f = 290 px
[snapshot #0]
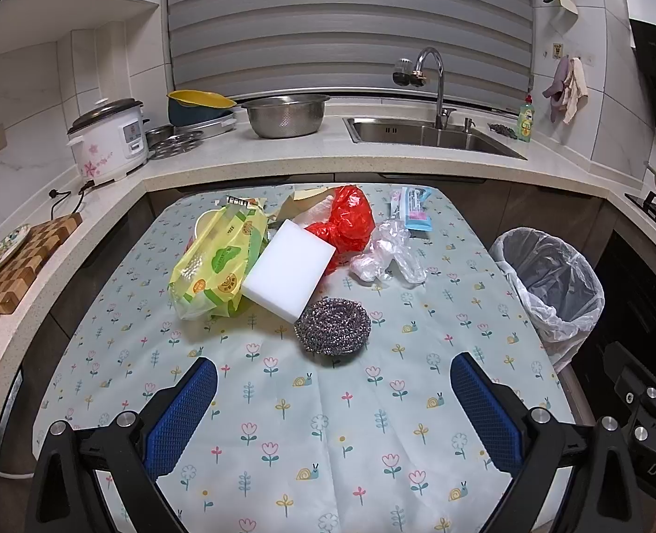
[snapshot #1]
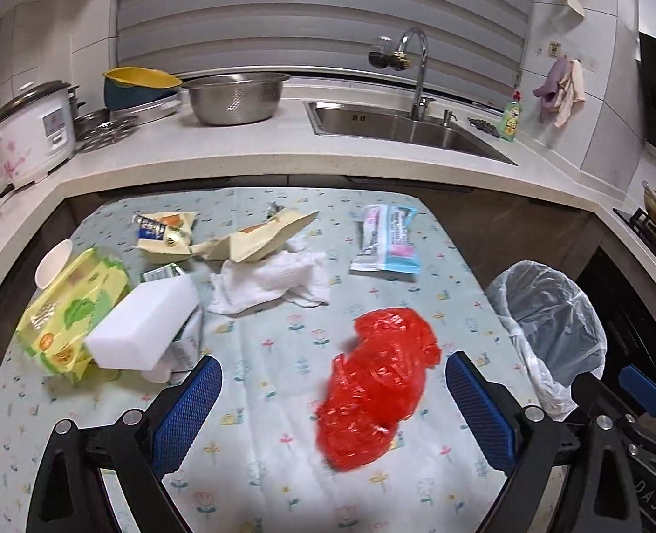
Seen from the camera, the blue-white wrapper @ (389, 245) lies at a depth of 33 centimeters.
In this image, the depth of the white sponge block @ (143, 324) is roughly 17 centimeters.
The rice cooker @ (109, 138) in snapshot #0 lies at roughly 55 centimeters from the camera.
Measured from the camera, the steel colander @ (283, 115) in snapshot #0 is 72 centimeters away.
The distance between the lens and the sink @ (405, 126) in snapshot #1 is 89 centimeters.
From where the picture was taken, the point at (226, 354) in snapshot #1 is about 25 centimeters away.
